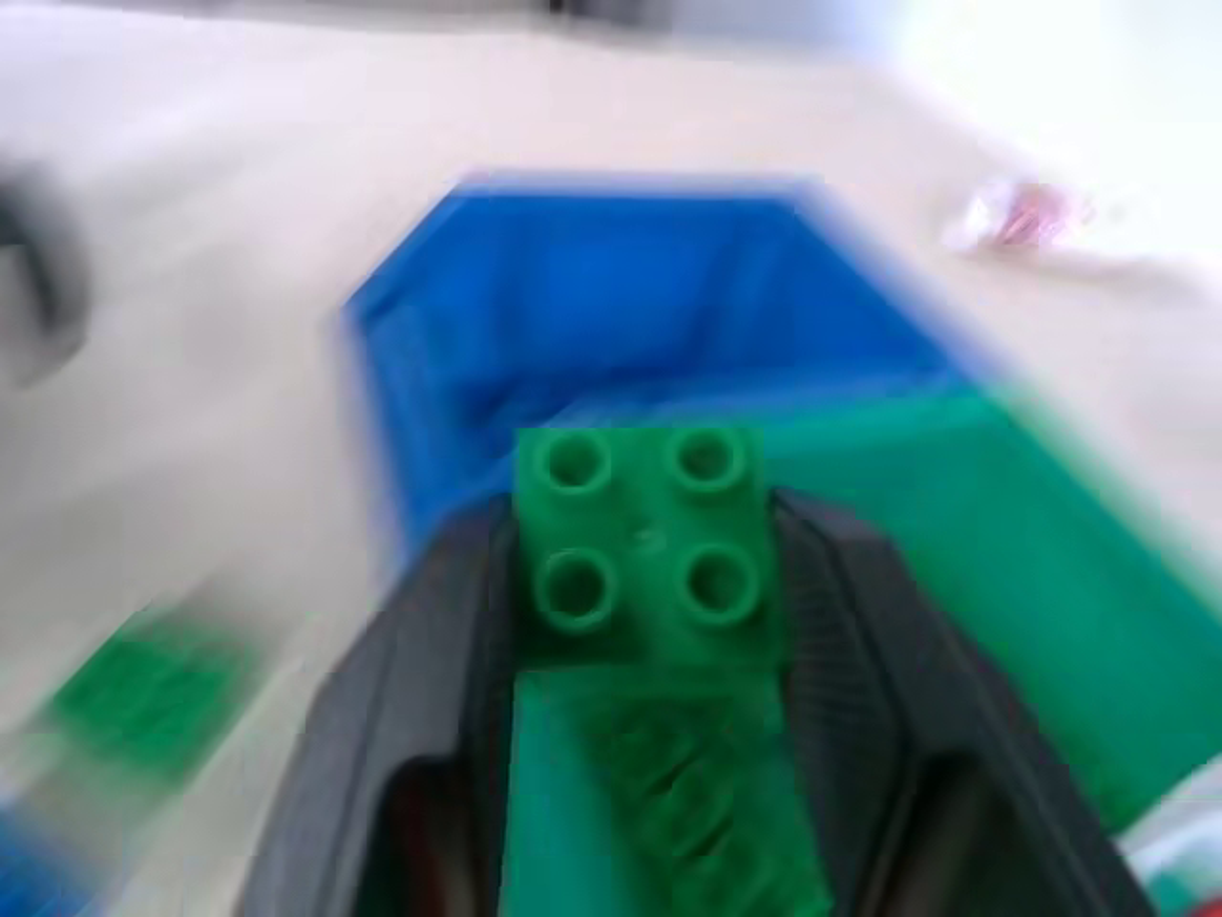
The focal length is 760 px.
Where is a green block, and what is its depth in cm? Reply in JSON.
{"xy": [642, 520], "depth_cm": 8.7}
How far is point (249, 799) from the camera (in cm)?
18.4
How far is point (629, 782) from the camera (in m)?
0.17
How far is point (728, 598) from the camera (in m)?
0.08
